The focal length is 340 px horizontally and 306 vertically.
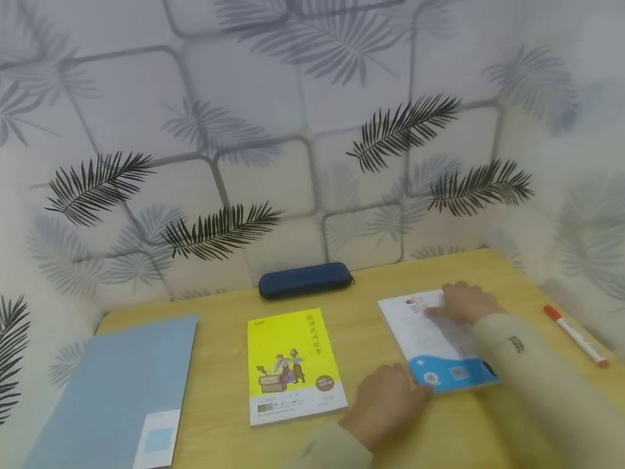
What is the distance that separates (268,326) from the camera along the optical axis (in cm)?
71.8

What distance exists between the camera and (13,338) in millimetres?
562

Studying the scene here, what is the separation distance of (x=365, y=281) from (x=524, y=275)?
1.149 ft

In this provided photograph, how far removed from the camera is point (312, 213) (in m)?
0.759

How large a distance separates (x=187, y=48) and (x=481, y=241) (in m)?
0.794

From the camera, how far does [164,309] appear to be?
81.4 cm

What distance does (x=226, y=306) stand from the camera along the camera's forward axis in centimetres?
78.7

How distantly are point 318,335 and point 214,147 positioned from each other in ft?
1.509

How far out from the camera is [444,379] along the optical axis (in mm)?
579

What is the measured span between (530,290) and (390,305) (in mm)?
306

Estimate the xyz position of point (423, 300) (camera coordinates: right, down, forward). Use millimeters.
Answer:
(233, 154, 724)

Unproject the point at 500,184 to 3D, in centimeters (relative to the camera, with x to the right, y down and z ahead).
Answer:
(41.5, -12.3, 76.9)

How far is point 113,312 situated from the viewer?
0.790m

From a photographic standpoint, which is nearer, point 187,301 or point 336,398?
point 336,398

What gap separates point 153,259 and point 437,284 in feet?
2.140

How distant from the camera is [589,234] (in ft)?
1.966

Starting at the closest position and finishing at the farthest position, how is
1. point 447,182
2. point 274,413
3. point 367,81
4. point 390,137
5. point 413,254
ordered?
1. point 274,413
2. point 367,81
3. point 390,137
4. point 447,182
5. point 413,254

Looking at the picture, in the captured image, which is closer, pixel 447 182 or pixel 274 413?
pixel 274 413

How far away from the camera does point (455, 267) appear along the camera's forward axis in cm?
83.6

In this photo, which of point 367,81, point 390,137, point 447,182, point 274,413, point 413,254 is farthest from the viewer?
point 413,254

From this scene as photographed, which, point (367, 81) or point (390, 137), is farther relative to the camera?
point (390, 137)

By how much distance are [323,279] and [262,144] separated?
36.8 cm

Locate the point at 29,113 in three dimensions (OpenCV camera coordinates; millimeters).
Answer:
(-474, -224, 539)
